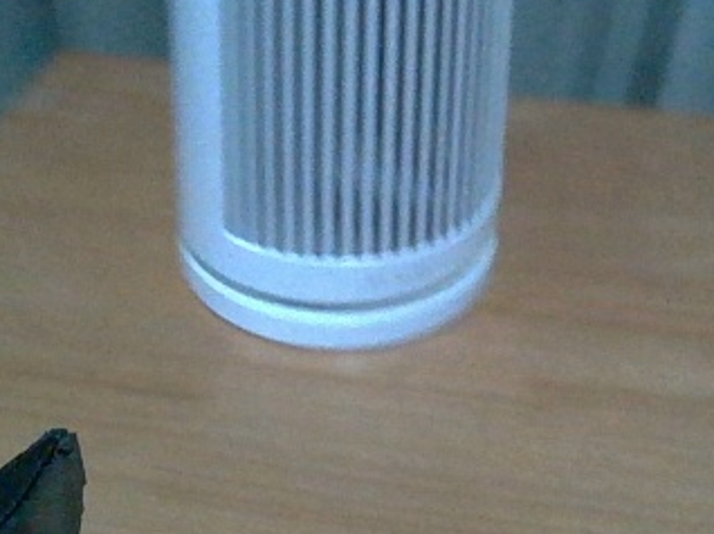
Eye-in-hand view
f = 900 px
> Point to an appliance, then give the depth in centimetres. Answer 'skip' if you can't see it.
x=337, y=50, 25.9 centimetres
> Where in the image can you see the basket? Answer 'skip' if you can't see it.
skip
> Could you estimate how far point x=48, y=523 is from the camera in centimetres?
9.2 centimetres
